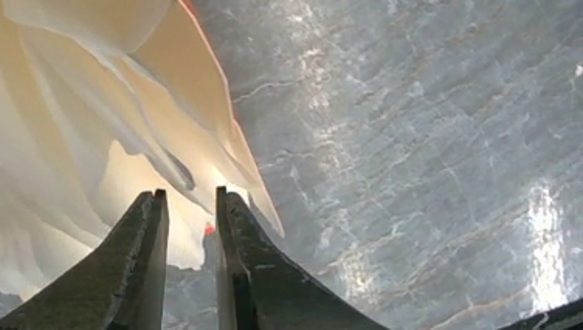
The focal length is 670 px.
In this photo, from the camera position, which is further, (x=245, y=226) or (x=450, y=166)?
(x=450, y=166)

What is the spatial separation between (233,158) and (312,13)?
0.11 metres

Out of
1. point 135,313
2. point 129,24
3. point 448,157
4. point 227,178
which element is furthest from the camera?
point 448,157

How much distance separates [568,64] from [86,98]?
0.23m

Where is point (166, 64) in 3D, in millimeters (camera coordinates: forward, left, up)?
(127, 24, 20)

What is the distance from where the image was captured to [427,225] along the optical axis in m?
0.31

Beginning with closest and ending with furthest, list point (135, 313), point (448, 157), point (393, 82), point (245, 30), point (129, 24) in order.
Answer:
point (135, 313)
point (129, 24)
point (245, 30)
point (393, 82)
point (448, 157)

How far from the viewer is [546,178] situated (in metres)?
0.32

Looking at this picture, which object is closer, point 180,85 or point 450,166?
point 180,85

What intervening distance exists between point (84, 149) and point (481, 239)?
0.766 ft

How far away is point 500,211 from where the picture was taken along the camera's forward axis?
0.32 metres

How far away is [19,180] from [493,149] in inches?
8.91

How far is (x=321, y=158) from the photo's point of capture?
277 millimetres

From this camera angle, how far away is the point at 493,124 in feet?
0.97

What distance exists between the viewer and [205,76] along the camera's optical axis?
0.444 ft

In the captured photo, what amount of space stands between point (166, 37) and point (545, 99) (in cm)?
21.9

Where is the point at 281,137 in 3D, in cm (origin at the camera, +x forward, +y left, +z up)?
(26.7, 0.5, 1.1)

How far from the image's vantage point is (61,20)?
4.37 inches

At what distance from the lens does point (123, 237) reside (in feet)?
0.36

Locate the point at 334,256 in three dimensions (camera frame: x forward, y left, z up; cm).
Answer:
(30.1, -1.7, -4.0)

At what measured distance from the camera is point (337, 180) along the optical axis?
0.28m

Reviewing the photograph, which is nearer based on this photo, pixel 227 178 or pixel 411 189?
pixel 227 178

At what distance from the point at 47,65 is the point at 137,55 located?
17 mm
